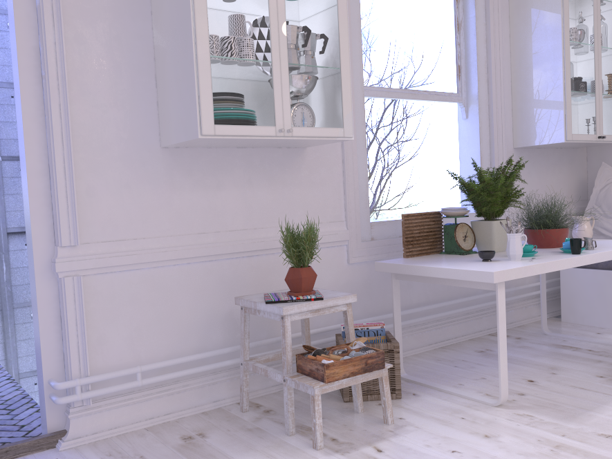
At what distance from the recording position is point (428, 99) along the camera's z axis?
4000 mm

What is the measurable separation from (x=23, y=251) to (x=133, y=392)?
339cm

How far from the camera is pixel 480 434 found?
2437mm

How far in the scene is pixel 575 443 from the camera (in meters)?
2.31

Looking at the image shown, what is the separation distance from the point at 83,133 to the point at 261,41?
851 millimetres

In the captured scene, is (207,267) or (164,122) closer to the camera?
(164,122)

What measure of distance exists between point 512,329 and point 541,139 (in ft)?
4.25

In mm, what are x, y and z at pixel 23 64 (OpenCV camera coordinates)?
(-1149, -670, 2476)

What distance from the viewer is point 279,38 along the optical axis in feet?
8.79

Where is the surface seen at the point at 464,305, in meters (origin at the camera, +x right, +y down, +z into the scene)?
(1.04, 0.50, 4.04)

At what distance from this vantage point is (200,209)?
290cm

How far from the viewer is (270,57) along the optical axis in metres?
2.65

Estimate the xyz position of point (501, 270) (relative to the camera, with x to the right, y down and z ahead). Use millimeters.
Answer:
(829, 175, 2622)

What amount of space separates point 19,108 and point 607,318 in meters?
3.70

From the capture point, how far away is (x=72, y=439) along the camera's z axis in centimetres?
251

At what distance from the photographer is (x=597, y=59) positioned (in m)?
4.21

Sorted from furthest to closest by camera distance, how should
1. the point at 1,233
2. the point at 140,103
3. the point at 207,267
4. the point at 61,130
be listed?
the point at 1,233 > the point at 207,267 > the point at 140,103 > the point at 61,130

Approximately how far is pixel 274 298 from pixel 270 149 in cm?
89

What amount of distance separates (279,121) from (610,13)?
2.93 metres

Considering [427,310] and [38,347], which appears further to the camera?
[427,310]

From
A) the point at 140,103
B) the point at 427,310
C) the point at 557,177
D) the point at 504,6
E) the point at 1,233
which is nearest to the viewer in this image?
the point at 140,103

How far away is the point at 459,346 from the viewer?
150 inches
